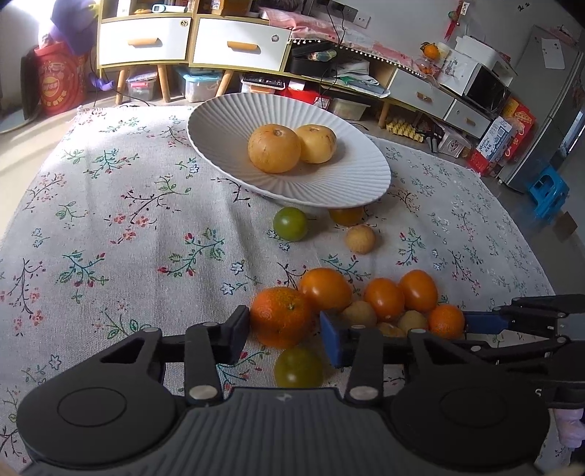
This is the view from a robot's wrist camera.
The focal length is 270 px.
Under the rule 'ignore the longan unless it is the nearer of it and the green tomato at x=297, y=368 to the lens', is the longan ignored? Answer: yes
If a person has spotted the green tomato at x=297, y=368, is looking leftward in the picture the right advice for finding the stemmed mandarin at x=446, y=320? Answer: no
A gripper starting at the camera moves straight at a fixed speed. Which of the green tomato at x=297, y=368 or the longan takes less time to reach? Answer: the green tomato
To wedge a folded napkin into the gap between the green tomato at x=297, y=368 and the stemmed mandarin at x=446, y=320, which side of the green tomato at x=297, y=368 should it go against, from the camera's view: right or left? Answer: right
